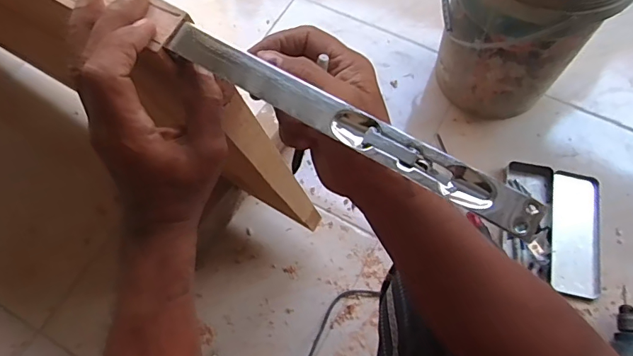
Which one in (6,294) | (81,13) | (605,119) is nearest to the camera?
(81,13)

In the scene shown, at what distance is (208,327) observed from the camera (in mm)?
853

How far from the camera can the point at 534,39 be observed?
2.554ft

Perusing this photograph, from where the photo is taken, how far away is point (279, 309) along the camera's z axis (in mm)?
865

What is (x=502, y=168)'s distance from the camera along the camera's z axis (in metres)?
0.95

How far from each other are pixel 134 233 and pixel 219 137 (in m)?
0.10

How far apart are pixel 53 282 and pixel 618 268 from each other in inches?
45.61

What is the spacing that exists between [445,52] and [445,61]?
19 millimetres

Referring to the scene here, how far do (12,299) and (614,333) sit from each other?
1.17 m

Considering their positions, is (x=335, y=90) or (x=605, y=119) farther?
(x=605, y=119)

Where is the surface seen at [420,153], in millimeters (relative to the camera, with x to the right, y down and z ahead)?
(56, -13, 239)

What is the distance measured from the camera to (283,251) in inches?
36.13

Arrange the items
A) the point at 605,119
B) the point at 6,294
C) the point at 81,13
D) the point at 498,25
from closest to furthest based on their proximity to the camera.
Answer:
the point at 81,13 → the point at 498,25 → the point at 6,294 → the point at 605,119

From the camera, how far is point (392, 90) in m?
1.08

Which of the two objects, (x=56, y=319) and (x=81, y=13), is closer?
(x=81, y=13)

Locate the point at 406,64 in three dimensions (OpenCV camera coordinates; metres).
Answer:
(0.217, -0.275, 1.095)

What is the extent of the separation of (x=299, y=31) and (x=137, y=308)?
236 millimetres

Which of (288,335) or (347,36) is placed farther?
(347,36)

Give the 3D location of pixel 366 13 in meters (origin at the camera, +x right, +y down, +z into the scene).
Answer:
(0.130, -0.425, 1.181)

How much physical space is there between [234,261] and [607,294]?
29.00 inches

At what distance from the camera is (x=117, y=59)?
0.27 metres

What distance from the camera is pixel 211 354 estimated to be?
32.64 inches

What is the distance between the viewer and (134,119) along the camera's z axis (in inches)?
11.02
